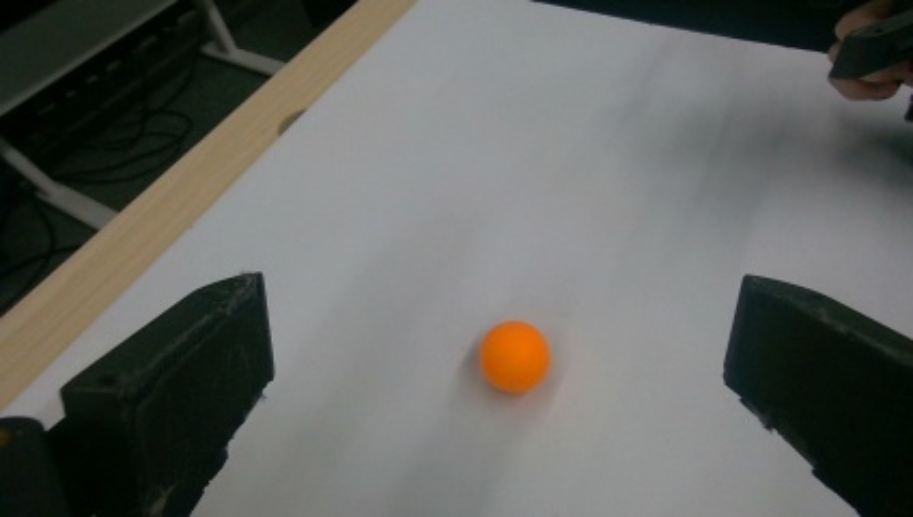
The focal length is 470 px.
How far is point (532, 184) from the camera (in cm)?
37.4
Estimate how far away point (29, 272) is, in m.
1.280
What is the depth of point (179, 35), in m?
1.930
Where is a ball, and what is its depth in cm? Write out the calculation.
Pixel: (515, 356)
Endpoints: (514, 322), (514, 395)
Size in pixels = 395 - 322 = 73 px
Real size ≈ 4.0 cm
Depth = focal length · real size / size in pixels = 470 · 4.0 / 73 = 25.8 cm
